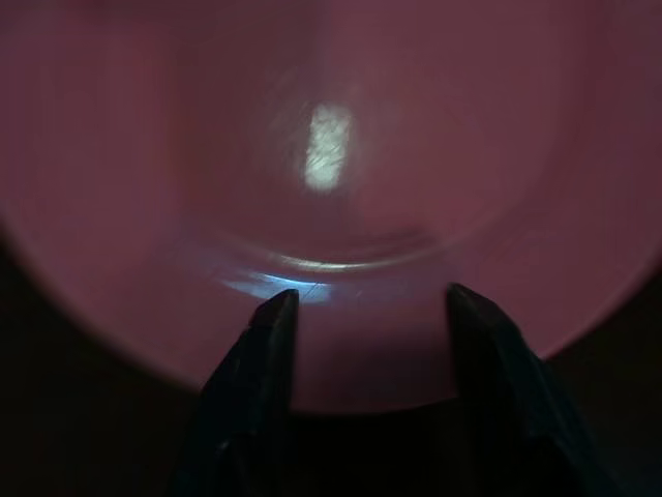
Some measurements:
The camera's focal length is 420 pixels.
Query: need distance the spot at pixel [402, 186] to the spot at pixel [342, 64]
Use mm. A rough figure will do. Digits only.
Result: 40
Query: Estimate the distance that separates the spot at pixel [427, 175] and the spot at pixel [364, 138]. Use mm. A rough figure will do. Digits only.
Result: 22
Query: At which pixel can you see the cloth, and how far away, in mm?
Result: Not visible
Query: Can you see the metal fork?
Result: No
